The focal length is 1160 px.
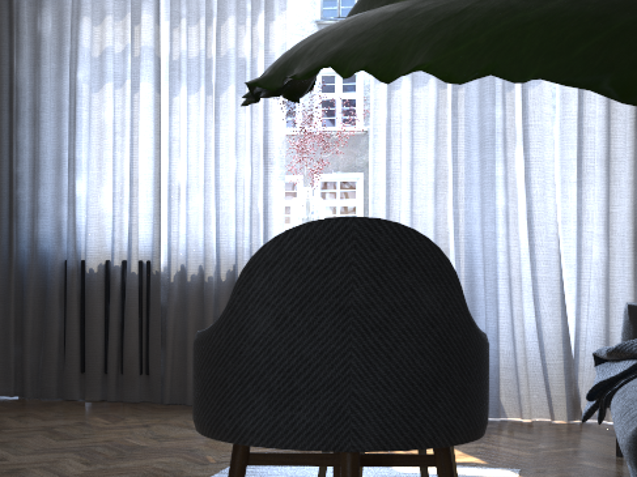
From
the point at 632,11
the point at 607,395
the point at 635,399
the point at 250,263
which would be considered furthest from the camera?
the point at 607,395

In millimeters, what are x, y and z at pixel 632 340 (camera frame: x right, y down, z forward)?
(1068, 349, 3986)

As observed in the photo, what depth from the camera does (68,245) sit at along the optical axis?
606 cm

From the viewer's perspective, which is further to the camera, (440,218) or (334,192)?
(334,192)

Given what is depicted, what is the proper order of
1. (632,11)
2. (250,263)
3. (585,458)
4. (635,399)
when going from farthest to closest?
(585,458) > (635,399) > (250,263) > (632,11)

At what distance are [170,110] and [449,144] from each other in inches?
56.0

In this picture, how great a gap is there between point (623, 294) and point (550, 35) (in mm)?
5386

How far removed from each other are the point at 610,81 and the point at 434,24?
0.17 ft

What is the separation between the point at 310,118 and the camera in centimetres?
580

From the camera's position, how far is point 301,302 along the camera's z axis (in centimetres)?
223

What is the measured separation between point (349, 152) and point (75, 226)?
1.50 meters

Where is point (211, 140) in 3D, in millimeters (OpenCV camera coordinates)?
(-543, -495, 5868)

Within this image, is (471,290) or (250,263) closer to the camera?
(250,263)

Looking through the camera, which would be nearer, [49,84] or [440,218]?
[440,218]

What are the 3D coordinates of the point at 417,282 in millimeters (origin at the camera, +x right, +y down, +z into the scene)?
(191, 86, 2246)

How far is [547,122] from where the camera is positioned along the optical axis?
18.2 ft

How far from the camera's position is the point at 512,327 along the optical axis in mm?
5507

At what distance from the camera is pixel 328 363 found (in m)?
2.23

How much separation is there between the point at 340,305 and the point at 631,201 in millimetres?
3554

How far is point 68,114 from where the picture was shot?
19.9ft

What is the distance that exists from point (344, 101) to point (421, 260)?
400 centimetres

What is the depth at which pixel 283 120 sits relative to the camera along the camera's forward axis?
5851 millimetres

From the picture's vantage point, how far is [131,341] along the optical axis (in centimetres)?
595
